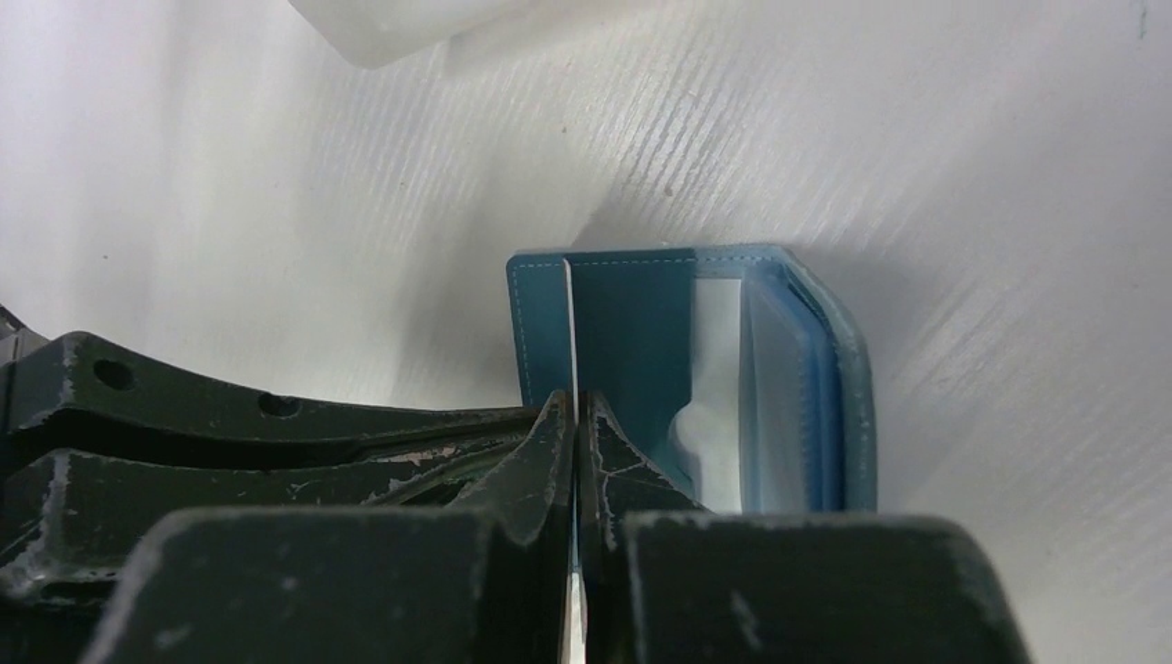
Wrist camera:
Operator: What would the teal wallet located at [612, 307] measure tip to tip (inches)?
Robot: ~3.9 in
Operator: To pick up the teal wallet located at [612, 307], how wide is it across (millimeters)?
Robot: ~68 mm
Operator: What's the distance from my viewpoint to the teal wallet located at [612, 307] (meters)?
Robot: ~0.167 m
